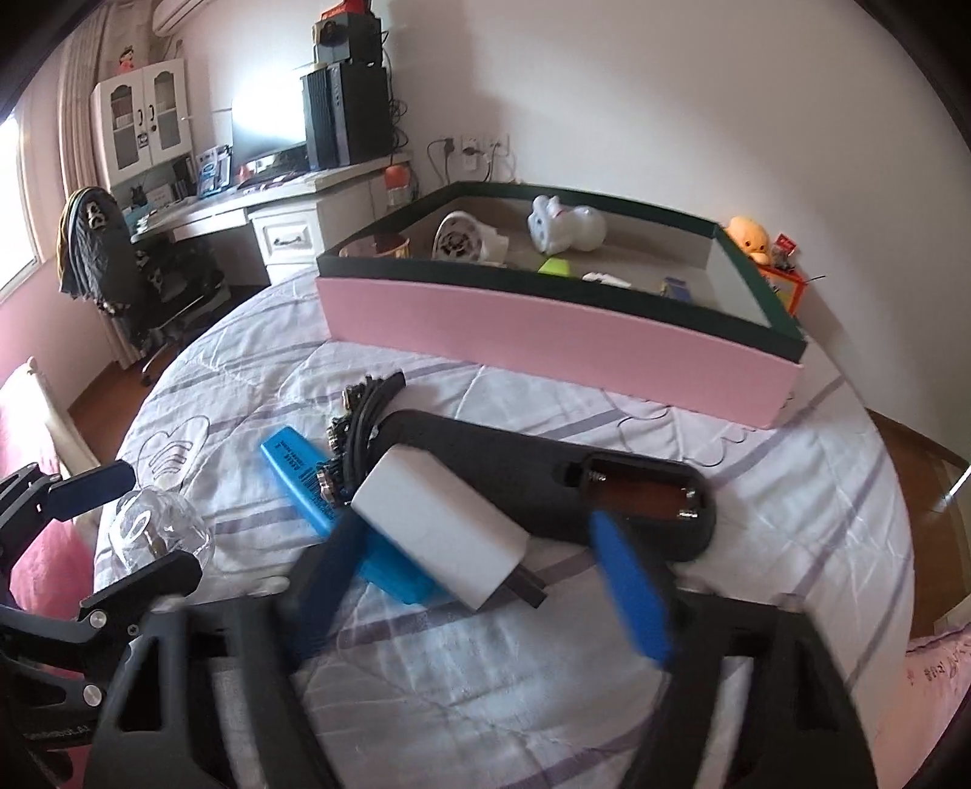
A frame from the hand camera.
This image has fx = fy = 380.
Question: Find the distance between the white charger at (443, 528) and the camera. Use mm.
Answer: 98 mm

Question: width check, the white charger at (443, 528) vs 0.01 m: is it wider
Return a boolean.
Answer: true

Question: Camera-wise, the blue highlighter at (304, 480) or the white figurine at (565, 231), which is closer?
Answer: the blue highlighter

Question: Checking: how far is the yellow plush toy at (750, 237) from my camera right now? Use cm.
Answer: 79 cm

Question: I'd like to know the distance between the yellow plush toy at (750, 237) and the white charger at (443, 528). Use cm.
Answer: 120 cm

